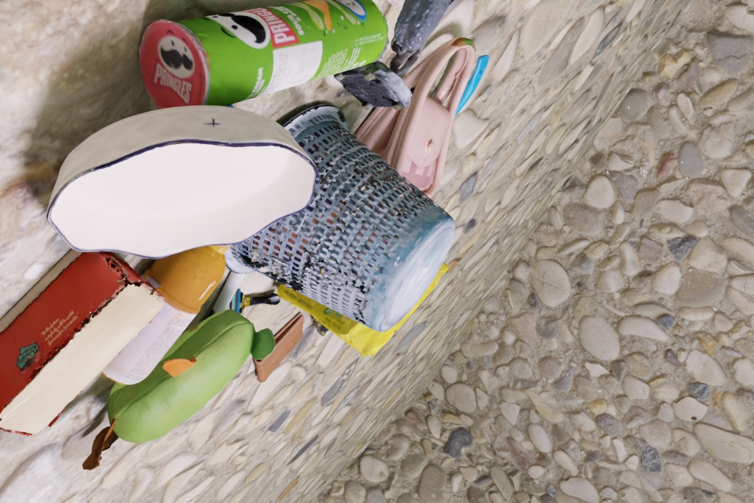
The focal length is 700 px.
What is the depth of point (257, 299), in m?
0.950
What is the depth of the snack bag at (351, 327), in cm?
94.9
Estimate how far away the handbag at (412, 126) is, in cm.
95.4
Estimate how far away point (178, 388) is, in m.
0.769
